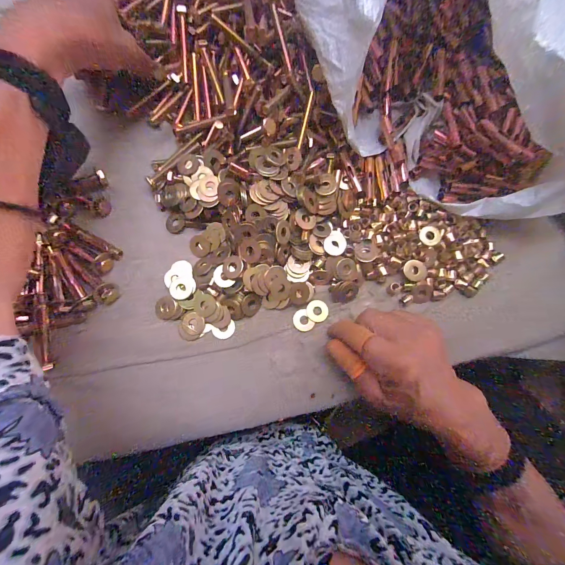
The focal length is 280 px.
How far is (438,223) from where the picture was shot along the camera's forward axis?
0.28 meters

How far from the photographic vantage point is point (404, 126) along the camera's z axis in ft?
0.91

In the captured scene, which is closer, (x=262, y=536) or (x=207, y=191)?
(x=262, y=536)

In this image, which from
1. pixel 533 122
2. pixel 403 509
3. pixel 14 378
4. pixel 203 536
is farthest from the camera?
pixel 403 509

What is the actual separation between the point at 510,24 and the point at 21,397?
332mm

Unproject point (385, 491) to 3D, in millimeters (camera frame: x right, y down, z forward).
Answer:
(103, 208, 276)

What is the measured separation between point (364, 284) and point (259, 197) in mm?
131

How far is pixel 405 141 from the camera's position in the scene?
0.28 metres

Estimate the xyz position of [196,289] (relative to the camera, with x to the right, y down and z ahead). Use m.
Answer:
(-0.082, 0.007, 0.264)

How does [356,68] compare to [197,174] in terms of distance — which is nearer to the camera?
[356,68]

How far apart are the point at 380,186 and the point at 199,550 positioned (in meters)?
0.31

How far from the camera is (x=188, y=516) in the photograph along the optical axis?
163 millimetres

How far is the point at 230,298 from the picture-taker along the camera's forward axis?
259 mm

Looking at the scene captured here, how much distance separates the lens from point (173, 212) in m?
0.28

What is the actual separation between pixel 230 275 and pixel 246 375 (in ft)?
0.31

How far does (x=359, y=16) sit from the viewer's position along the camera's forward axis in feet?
0.63

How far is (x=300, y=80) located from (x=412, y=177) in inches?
5.60

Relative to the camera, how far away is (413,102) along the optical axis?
277mm

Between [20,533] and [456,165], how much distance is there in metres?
0.38

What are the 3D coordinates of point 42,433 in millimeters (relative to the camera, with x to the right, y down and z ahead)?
(-106, 67, 123)

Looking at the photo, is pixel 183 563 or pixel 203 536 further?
pixel 203 536

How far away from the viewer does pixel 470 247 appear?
27.3 cm

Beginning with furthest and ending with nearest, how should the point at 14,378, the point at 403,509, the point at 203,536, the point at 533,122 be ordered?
the point at 403,509
the point at 533,122
the point at 203,536
the point at 14,378
